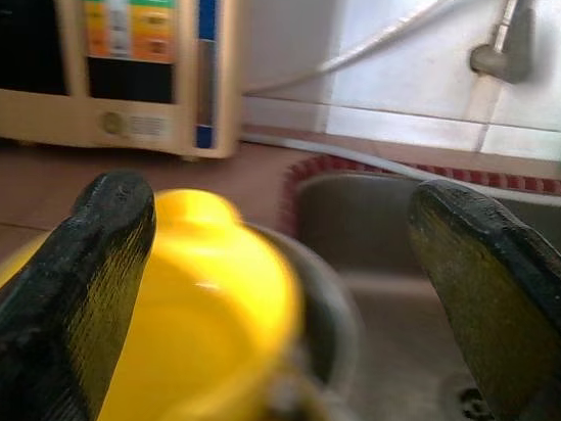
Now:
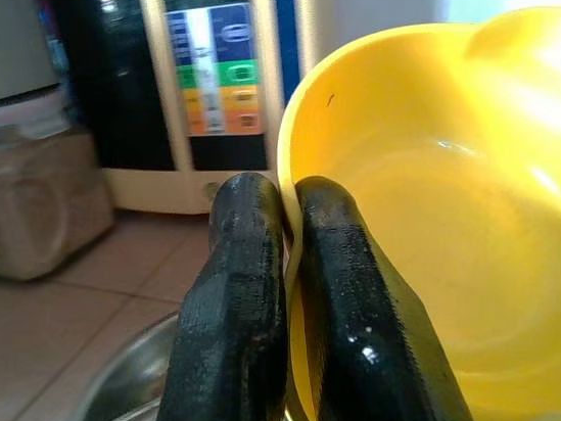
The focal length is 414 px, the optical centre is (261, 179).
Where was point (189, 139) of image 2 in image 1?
[87, 60]
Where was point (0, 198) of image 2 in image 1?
out of view
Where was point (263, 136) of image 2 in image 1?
[172, 67]
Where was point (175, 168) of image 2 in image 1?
[66, 92]
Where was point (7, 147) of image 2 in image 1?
out of view
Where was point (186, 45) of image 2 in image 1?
out of view
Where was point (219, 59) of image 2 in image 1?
out of view
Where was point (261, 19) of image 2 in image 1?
out of view
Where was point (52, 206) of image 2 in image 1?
out of view
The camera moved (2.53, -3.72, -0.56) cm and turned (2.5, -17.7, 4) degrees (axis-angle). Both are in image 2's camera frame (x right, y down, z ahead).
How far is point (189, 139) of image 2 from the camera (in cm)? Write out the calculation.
Match in image 1: (87, 60)
Lens distortion: small
Corrected for the turn = (87, 60) rotated by (-2.5, 17.7, -4) degrees = (219, 95)
Parallax in y = 95 - 139 = -44 px
Pixels from centre = 95 - 179 = -84 px
Depth = (focal length × move down - pixels from centre × move ahead) / parallax = (414 × (-3.72) - (-84) × (-0.56)) / (-44) = (-1540.08 - 47.04) / (-44) = -1587.12 / (-44) = 36.1 cm
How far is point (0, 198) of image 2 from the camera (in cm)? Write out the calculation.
Match in image 1: out of view, so can't triangulate
Depth by eye ≈ 30.9 cm
